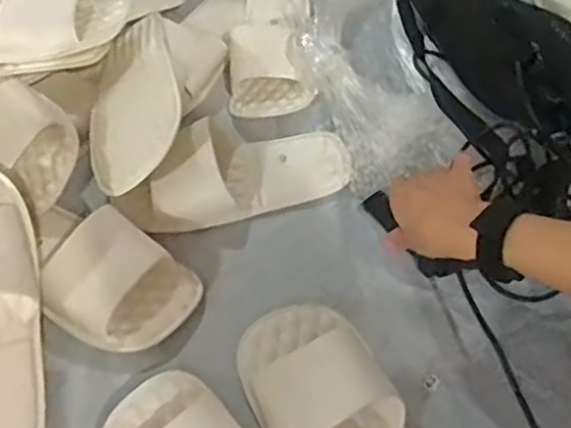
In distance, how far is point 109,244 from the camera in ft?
1.92

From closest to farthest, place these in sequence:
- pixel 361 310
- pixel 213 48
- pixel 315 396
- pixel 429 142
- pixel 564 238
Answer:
pixel 564 238 → pixel 315 396 → pixel 361 310 → pixel 429 142 → pixel 213 48

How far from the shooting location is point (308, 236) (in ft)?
2.04

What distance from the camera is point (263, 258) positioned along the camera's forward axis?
2.011 ft

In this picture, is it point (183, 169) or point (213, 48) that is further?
point (213, 48)

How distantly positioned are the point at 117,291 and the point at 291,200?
181mm

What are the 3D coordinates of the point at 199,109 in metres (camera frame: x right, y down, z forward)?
(-0.096, -0.120, 0.734)

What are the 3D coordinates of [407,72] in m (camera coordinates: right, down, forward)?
(0.141, -0.163, 0.725)

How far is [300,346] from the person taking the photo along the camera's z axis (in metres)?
0.54

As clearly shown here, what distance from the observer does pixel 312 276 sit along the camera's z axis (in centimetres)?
60.0

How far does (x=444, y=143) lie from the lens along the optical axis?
650mm

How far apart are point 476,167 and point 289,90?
0.23m

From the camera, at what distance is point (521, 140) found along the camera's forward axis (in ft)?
2.01

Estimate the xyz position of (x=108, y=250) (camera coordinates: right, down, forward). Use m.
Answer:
(-0.153, 0.029, 0.584)

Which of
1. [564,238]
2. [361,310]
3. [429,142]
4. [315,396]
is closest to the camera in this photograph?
[564,238]

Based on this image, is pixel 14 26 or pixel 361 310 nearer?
pixel 361 310

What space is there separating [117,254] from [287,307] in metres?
0.16

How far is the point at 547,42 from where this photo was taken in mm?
653

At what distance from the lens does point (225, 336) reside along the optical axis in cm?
56.8

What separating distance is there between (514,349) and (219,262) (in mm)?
268

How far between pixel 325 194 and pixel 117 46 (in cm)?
31.2

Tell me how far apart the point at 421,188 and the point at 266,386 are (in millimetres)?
201

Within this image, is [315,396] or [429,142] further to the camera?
[429,142]
